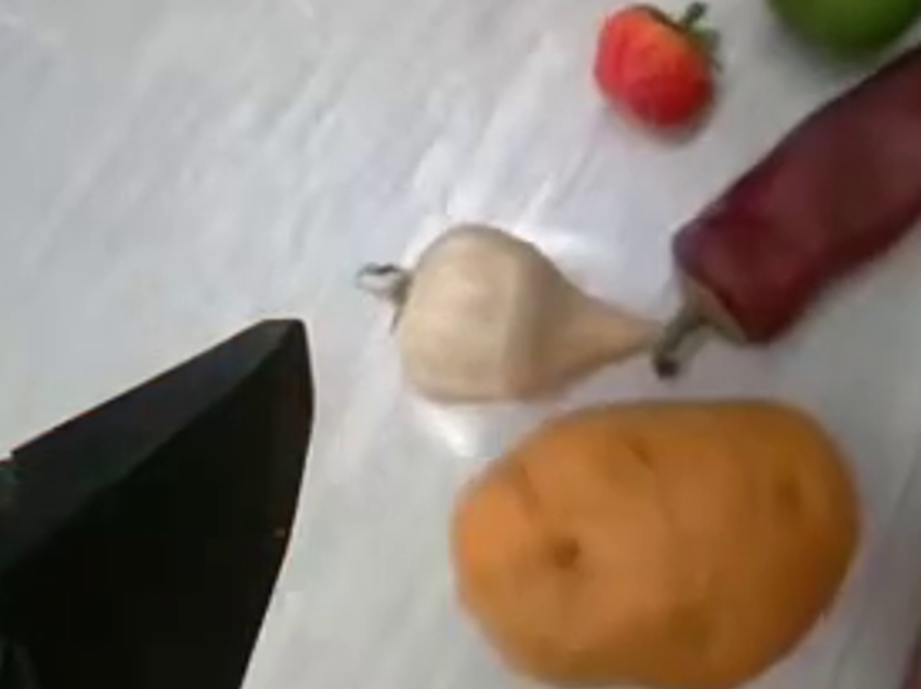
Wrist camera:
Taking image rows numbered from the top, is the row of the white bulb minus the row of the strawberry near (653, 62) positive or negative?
Positive
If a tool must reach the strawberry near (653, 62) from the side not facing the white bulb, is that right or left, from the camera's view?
Right
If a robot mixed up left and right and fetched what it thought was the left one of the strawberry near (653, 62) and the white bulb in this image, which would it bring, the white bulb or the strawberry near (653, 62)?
The strawberry
